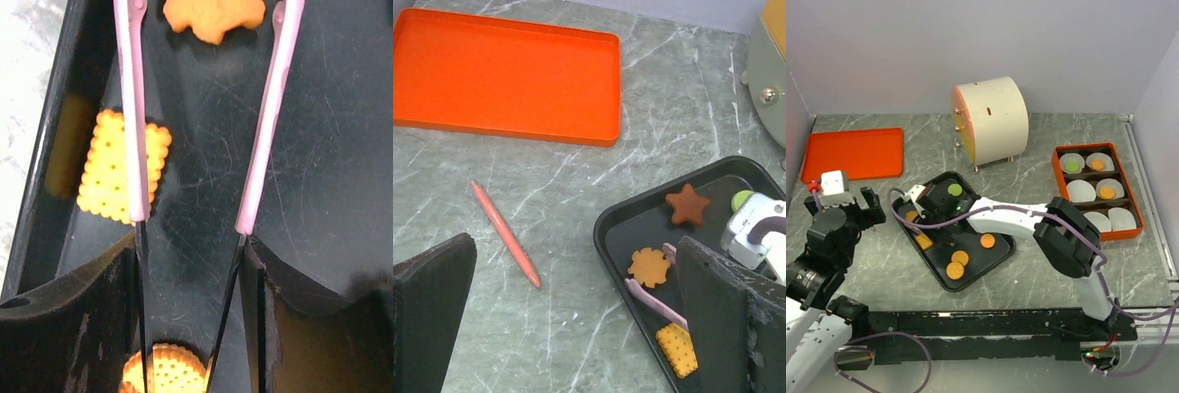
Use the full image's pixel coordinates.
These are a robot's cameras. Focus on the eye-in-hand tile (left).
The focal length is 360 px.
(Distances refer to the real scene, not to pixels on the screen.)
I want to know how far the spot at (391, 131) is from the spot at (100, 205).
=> 0.133 m
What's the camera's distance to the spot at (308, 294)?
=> 0.079 m
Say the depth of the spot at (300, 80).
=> 0.151 m
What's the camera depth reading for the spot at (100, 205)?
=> 0.159 m
